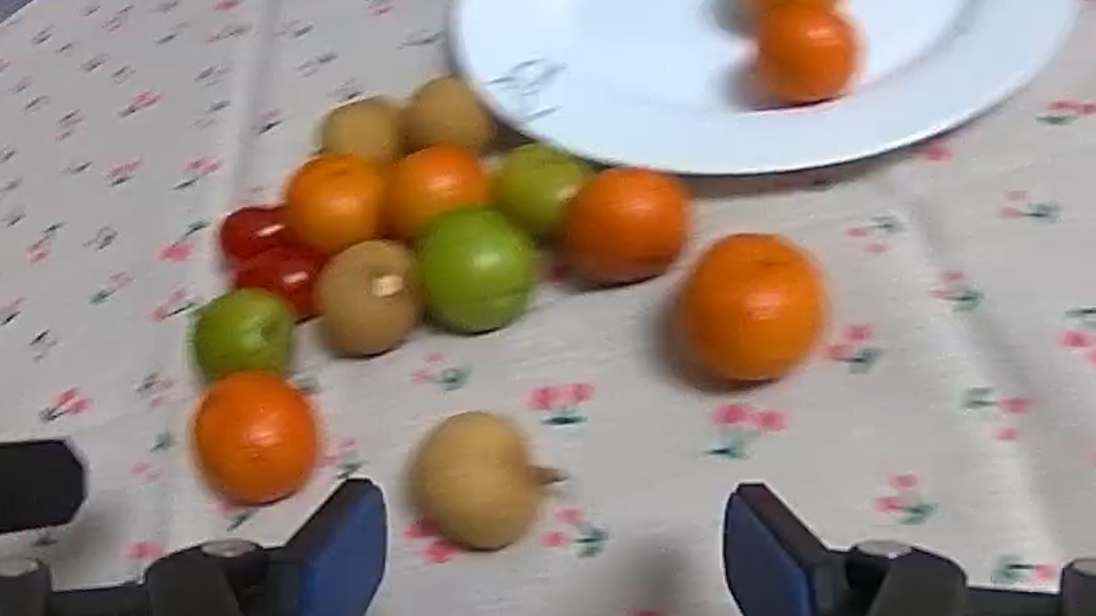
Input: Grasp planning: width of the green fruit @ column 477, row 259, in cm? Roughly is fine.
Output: 3 centimetres.
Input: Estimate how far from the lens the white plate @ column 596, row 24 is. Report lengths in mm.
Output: 320 millimetres.
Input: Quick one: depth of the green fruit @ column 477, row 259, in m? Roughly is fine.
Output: 0.24 metres.
